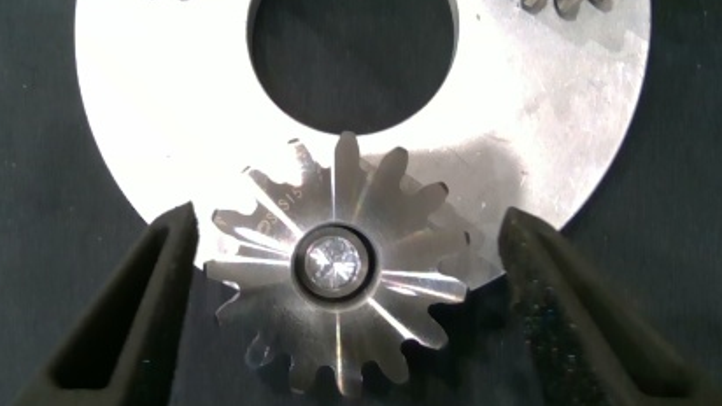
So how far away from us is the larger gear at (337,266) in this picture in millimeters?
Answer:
105
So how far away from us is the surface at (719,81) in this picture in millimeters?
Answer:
151
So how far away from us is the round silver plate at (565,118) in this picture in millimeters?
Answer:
139
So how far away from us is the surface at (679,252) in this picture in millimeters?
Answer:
150
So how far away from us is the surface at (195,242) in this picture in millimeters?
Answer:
112
